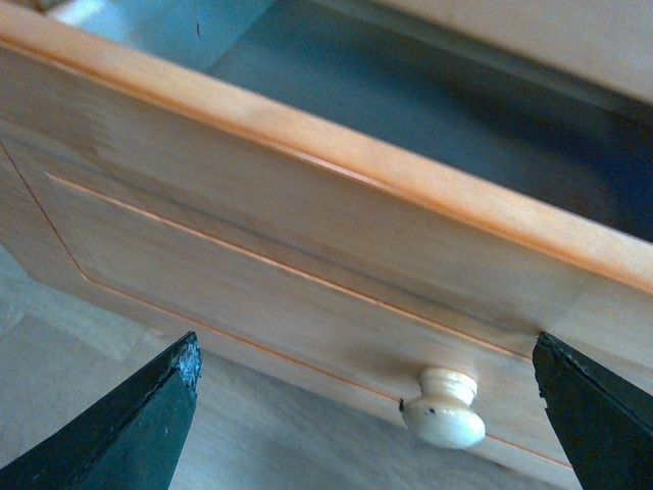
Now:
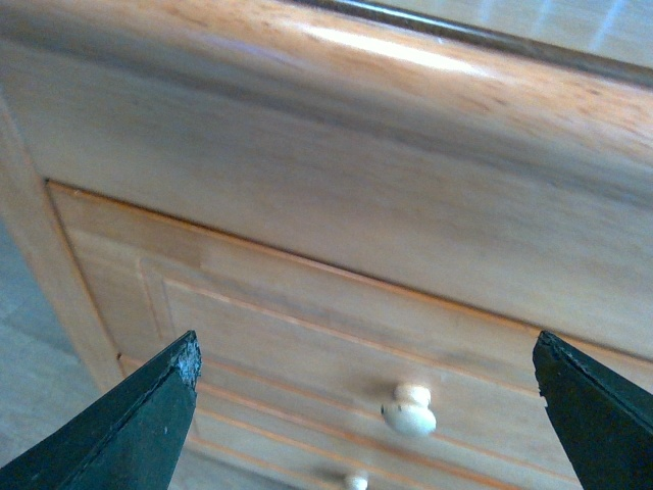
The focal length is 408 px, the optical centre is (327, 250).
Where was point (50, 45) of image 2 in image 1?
out of view
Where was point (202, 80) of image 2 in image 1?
out of view
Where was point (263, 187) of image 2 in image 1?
out of view
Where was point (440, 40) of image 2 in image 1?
out of view
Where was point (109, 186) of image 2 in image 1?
out of view
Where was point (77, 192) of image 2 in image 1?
out of view
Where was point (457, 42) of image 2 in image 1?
out of view
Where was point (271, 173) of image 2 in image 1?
out of view
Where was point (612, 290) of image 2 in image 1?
out of view
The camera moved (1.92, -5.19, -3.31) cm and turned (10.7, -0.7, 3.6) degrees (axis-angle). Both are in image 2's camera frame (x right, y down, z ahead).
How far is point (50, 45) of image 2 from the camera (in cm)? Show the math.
Same point in image 1: out of view, so can't triangulate
Depth ≈ 11.8 cm
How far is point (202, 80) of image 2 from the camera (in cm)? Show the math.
Same point in image 1: out of view, so can't triangulate
Depth ≈ 10.9 cm
